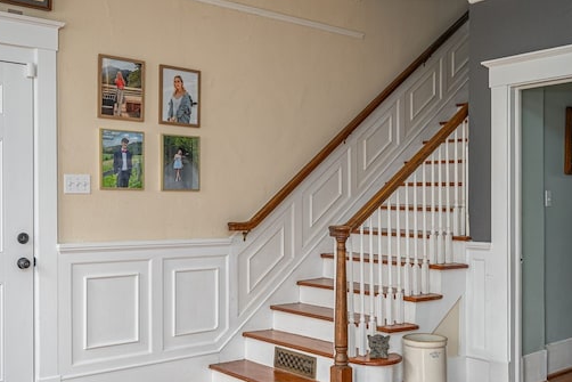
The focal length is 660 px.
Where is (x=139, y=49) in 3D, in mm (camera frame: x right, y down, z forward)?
(-919, -887, 4097)

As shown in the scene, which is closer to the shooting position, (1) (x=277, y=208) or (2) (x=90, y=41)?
(2) (x=90, y=41)

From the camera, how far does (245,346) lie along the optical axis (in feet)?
15.0

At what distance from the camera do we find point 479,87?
4.53 m

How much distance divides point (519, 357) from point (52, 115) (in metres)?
3.31

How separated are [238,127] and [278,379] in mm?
1723

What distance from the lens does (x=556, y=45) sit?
4098mm

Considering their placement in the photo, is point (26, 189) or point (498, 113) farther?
point (498, 113)

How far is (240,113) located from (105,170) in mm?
1104

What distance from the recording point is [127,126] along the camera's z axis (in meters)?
4.04

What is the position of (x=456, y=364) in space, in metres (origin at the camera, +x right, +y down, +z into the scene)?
(1.14, 1.16, 4.42)

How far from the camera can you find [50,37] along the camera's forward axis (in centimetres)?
372

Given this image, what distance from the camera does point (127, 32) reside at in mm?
4049

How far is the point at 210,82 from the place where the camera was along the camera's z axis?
4.43 meters

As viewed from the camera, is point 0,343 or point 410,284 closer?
point 0,343

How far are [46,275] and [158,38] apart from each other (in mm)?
1643

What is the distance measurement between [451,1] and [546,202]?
2.26 meters

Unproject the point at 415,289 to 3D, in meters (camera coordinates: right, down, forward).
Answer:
(0.83, 0.63, 4.24)

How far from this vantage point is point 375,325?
390cm

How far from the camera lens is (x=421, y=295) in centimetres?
423

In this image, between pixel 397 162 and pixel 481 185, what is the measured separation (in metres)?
1.18
